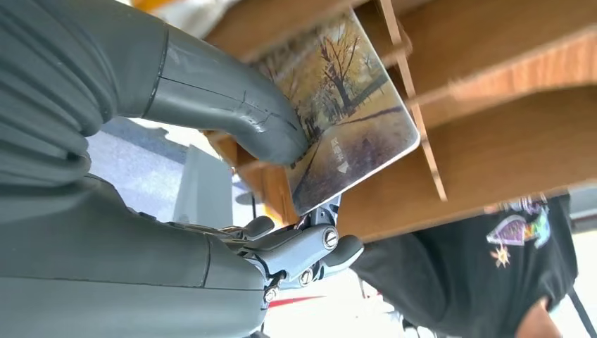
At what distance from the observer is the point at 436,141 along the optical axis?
231 millimetres

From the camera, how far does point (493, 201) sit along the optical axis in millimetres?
198

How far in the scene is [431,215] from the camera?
21.4 centimetres

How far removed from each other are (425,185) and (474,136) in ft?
0.156

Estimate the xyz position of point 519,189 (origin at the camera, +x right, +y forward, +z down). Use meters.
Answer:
(0.137, 0.193, 0.013)

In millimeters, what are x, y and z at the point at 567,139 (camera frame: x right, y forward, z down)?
(165, 190, -18)

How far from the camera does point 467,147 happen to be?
0.715 ft

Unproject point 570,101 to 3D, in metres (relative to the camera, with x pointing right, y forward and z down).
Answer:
(0.173, 0.197, -0.042)

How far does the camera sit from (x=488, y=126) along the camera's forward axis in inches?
8.54

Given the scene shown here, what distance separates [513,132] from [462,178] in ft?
0.147

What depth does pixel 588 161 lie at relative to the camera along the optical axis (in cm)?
18.1

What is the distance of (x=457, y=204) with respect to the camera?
0.681ft

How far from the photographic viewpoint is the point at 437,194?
0.709ft

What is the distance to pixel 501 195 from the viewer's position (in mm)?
197

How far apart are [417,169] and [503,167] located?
0.053 m
